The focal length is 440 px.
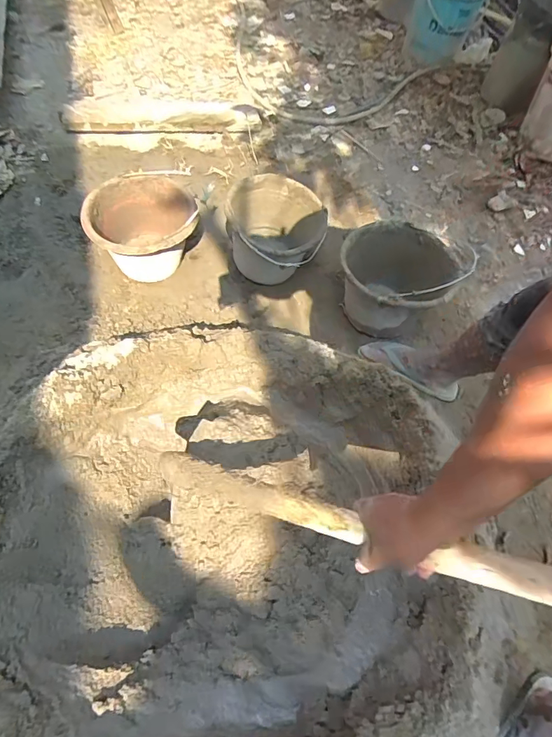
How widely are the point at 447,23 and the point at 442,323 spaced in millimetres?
1409

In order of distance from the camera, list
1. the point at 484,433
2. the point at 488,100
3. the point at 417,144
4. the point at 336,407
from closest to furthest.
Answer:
the point at 484,433 → the point at 336,407 → the point at 417,144 → the point at 488,100

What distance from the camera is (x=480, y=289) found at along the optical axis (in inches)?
56.80

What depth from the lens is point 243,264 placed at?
131.3 centimetres

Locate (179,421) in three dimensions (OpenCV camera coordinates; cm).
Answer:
(-20.8, 11.2, 93.8)

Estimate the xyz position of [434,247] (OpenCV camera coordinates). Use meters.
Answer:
(0.446, -0.342, 1.236)

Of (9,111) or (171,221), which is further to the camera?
(9,111)

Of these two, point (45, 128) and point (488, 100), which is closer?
point (45, 128)

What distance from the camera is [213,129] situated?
1.801 metres

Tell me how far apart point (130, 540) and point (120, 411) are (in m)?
0.248

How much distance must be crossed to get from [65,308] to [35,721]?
100.5 cm

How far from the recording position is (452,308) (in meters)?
1.380

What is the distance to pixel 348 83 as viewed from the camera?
2.004 metres

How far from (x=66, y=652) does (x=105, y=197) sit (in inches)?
43.28

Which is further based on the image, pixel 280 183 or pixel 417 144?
pixel 417 144

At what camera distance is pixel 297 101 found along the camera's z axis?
6.504 ft

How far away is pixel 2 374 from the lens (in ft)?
3.786

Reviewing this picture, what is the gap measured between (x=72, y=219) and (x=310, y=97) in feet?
4.077

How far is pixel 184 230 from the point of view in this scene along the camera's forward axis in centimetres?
119.7

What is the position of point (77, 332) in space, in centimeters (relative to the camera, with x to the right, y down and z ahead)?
(-56.5, -10.2, 124.4)

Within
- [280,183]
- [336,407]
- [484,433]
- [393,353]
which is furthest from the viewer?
[280,183]

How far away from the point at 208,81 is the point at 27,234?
3.952 ft

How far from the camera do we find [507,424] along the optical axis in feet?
1.144
